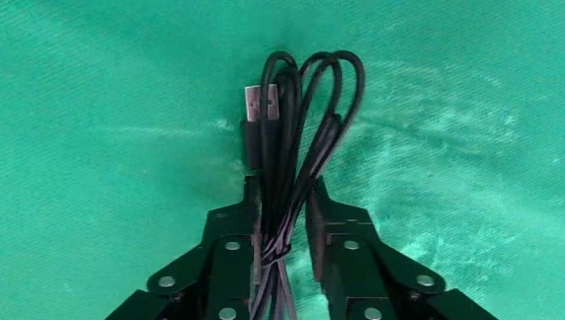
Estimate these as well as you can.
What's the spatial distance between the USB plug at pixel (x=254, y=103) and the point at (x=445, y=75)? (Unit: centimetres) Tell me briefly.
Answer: I'd say 7.5cm.
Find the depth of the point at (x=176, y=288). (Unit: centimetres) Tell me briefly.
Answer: Approximately 9.5cm.
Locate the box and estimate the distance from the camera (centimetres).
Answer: The camera can't see the box from here.
